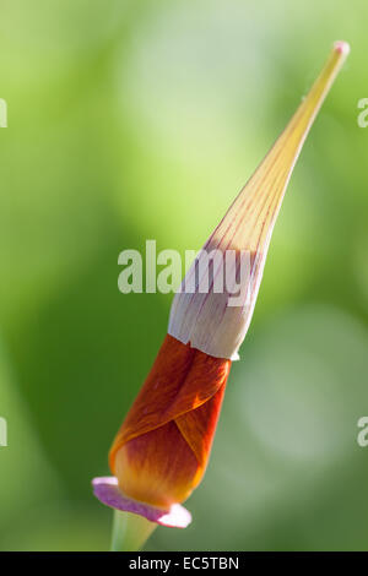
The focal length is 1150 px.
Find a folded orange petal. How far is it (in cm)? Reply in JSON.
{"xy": [171, 425], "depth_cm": 9.0}
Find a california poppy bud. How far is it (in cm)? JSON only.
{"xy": [204, 340], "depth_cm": 8.6}
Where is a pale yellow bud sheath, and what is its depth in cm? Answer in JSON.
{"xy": [249, 233], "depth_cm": 8.2}
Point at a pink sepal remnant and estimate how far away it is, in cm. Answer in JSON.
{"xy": [134, 506], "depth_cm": 9.2}
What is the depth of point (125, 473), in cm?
9.3
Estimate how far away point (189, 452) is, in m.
0.090
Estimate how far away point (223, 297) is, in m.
0.085
